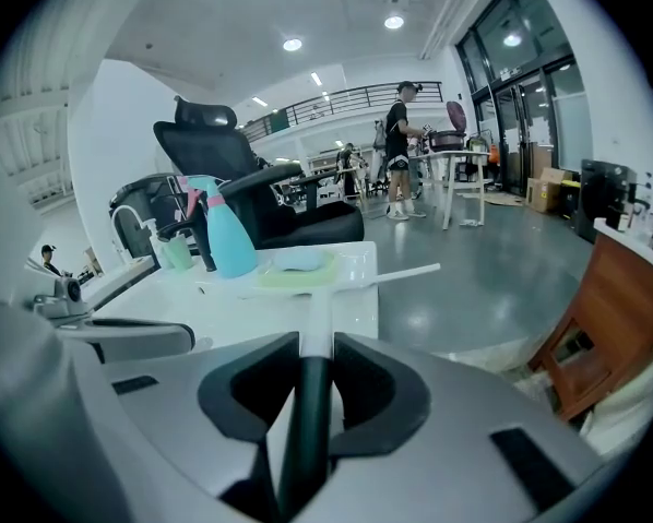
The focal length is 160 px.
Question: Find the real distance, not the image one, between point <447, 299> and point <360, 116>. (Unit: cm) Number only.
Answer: 549.0

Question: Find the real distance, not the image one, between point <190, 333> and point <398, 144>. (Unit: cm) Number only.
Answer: 213.4

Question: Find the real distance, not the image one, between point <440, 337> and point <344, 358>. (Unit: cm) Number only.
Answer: 72.1

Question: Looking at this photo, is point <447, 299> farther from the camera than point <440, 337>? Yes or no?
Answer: Yes

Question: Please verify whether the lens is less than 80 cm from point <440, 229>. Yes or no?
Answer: No

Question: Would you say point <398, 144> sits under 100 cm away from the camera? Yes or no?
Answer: No

